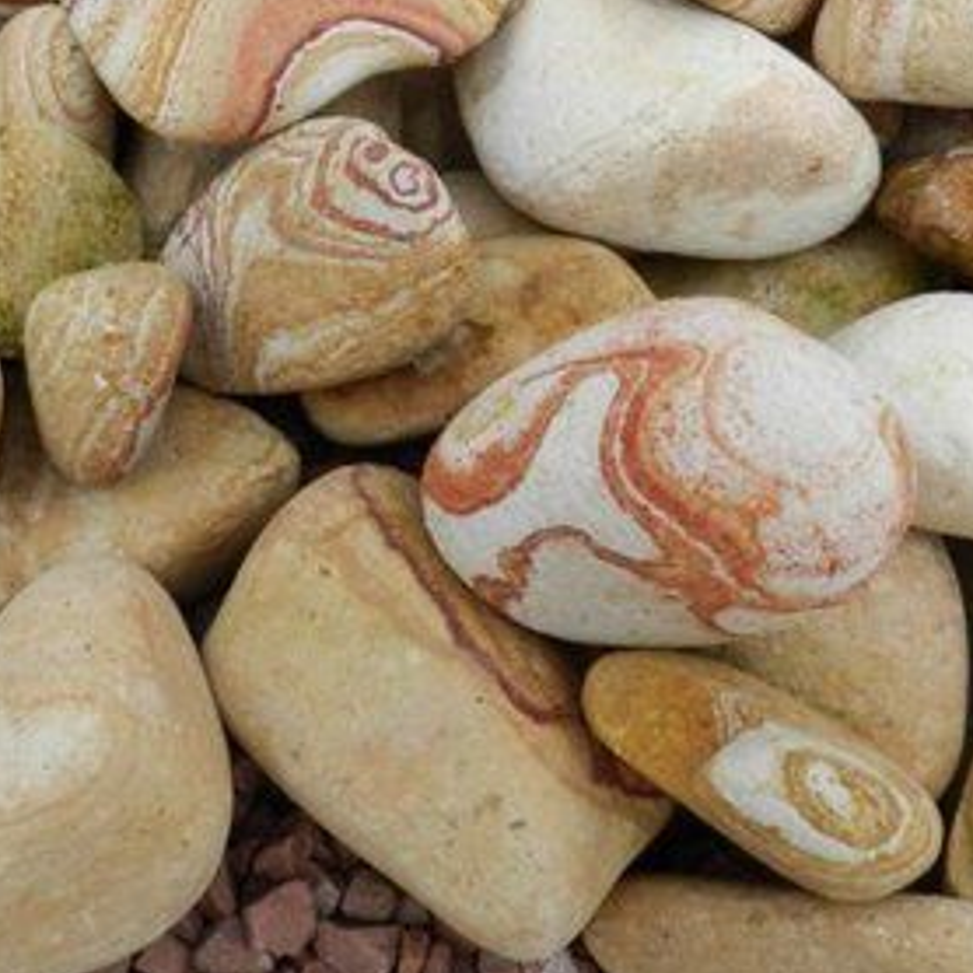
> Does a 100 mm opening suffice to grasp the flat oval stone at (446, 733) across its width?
yes
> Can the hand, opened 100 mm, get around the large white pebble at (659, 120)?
yes
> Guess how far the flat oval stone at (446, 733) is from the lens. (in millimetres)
649
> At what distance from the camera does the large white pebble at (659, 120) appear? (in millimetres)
696
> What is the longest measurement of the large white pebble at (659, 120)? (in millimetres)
104
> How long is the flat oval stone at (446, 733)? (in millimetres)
115
